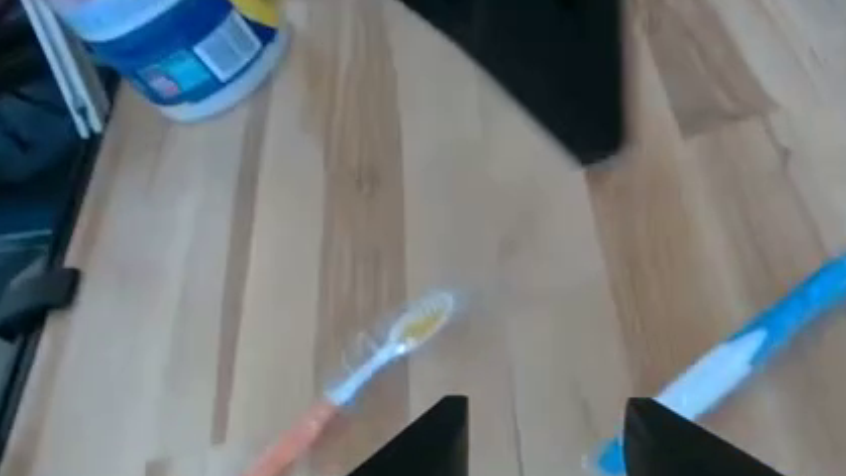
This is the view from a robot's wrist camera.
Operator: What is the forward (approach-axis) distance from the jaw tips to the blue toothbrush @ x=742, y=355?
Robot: 105 millimetres
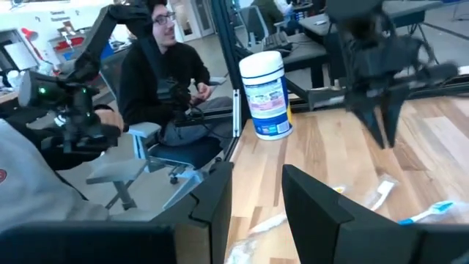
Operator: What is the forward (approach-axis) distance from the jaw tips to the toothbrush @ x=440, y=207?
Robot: 187 millimetres
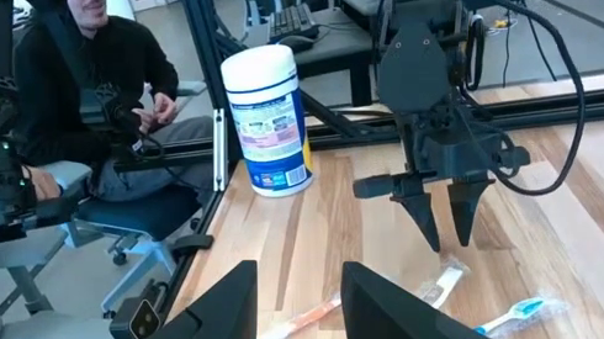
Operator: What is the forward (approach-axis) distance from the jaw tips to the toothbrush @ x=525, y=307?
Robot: 226 millimetres
